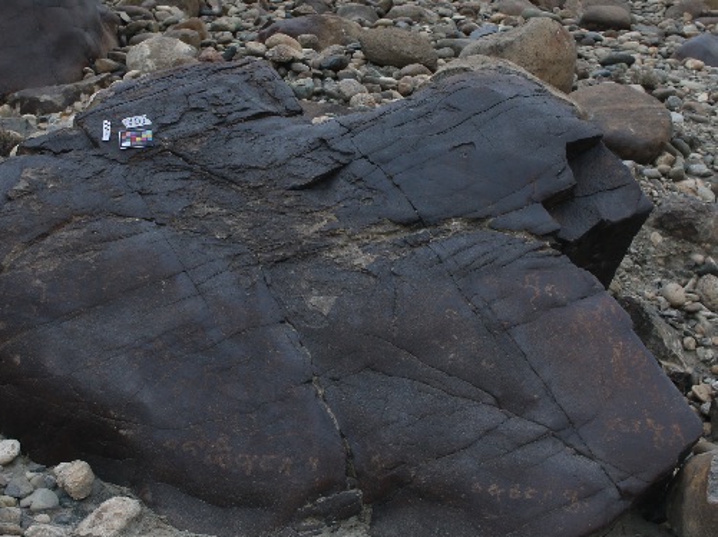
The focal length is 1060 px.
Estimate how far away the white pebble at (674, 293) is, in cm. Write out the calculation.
Opposite edges: (660, 294), (686, 294)
Actual size ≈ 15.2 cm
Size in the image = 686 − 660 = 26 px
Distance = focal length × actual size / size in the image = 1060 × 15.2 / 26 = 619.7 cm
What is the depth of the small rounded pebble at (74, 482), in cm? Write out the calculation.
Opposite edges: (55, 478), (95, 478)
Actual size ≈ 16.5 cm
Size in the image = 95 − 55 = 40 px
Distance = focal length × actual size / size in the image = 1060 × 16.5 / 40 = 437.2 cm
